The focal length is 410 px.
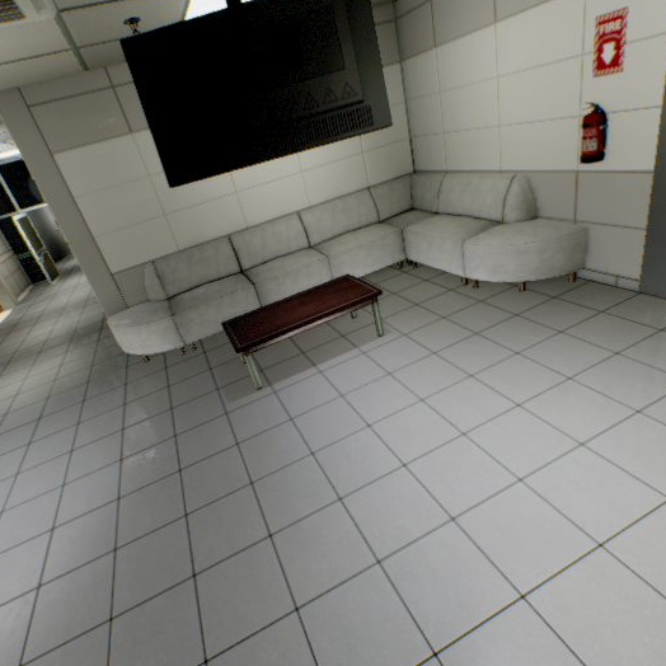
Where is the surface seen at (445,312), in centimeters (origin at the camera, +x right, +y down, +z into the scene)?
(124, -23, 462)

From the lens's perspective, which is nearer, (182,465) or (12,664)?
(12,664)

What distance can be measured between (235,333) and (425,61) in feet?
14.5

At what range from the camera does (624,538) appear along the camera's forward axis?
2.14 m

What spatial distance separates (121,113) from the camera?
468cm

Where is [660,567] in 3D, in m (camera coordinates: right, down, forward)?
(1.52, 1.10, 2.00)

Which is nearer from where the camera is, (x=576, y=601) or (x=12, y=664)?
(x=576, y=601)

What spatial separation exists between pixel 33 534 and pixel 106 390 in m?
2.04

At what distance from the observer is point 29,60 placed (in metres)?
3.51

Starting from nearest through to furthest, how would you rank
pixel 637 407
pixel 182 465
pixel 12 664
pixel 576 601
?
1. pixel 576 601
2. pixel 12 664
3. pixel 637 407
4. pixel 182 465

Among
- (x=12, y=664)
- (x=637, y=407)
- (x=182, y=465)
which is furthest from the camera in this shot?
(x=182, y=465)

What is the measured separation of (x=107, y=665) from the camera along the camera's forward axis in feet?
6.76

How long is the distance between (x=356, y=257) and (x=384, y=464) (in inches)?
133

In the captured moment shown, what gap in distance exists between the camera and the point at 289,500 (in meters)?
2.77

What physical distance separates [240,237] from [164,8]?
106 inches

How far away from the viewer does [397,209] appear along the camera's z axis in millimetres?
6340

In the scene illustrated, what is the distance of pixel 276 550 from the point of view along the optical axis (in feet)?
8.05

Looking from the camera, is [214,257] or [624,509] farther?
[214,257]

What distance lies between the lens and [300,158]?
18.8 ft

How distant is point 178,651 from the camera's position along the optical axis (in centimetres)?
206

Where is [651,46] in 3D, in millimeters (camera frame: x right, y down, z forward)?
(2452, -2221, 3319)

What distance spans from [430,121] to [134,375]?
528 centimetres

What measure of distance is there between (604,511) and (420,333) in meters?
2.33
